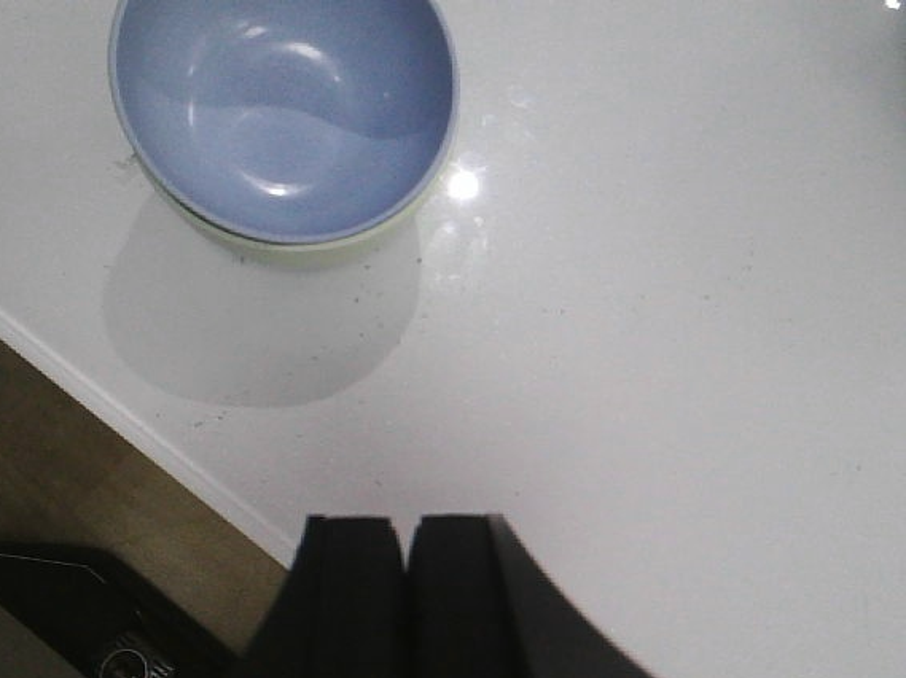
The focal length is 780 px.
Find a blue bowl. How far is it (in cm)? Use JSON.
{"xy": [292, 120], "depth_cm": 36.6}
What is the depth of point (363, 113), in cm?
36.4
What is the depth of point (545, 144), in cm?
39.5
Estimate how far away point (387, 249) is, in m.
0.370
